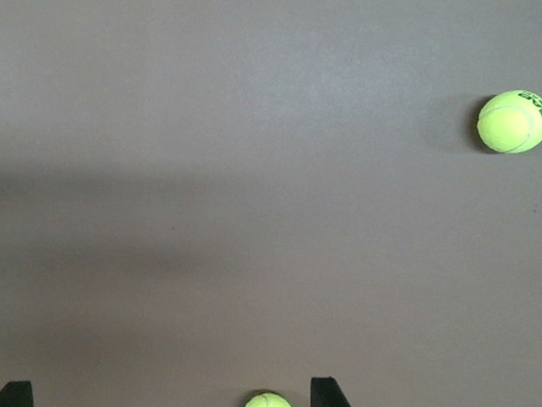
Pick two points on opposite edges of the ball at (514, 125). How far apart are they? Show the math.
Physical size ~ 6.5 cm
Edge pixels: (514, 90), (514, 152)
Size in the image = 152 - 90 = 62 px
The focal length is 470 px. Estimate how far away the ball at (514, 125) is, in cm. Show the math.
Distance from the camera = focal length * physical size / size in the image = 470 * 6.5 / 62 = 49.3 cm
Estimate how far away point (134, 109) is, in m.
0.57
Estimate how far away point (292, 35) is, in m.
0.54
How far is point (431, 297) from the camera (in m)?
0.59
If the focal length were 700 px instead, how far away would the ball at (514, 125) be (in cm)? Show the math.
Distance from the camera = focal length * physical size / size in the image = 700 * 6.5 / 62 = 73.4 cm
